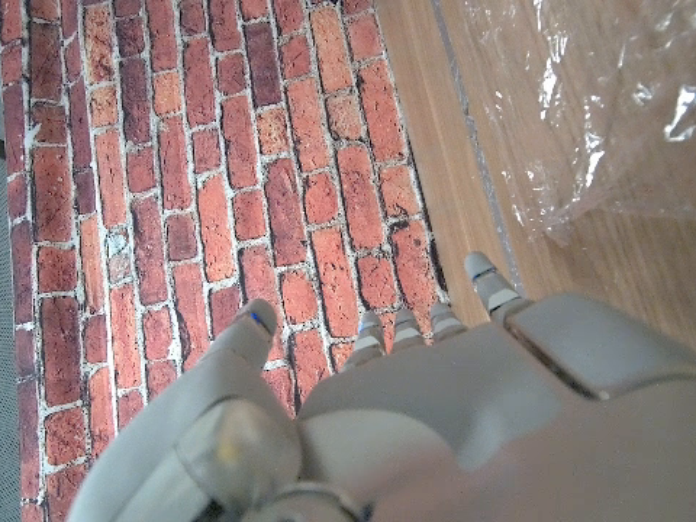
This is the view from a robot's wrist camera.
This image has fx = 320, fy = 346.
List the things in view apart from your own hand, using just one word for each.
Bricks, wood, plastic
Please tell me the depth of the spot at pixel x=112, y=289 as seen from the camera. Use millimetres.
Approximately 622 millimetres.
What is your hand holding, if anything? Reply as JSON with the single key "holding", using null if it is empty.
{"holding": null}
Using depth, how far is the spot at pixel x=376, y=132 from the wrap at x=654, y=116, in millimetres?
Approximately 503 millimetres.
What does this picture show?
A grey robotic hand is above a red brick-patterned surface next to a wood-grain surface with crinkled clear plastic on it.
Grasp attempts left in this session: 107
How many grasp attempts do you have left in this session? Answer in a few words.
107 grasp attempts
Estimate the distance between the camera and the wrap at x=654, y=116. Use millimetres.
Approximately 118 millimetres.
